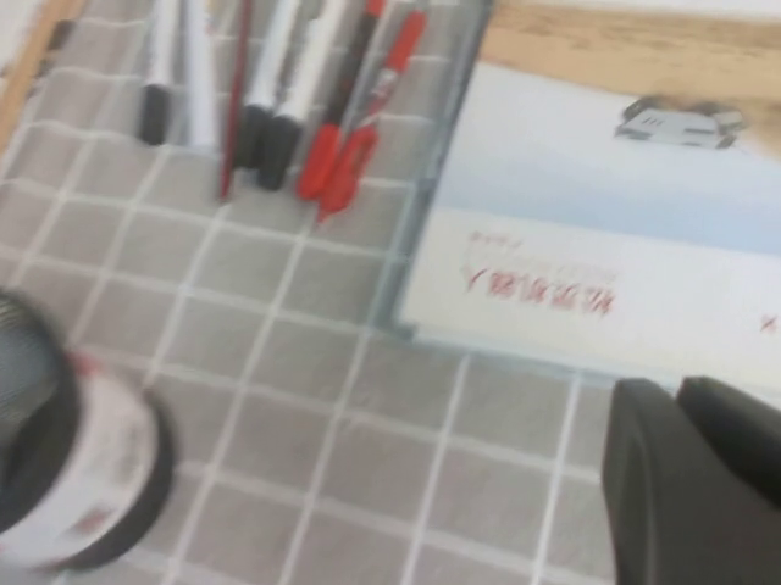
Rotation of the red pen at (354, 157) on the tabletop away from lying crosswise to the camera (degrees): 70
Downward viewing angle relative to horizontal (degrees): 64
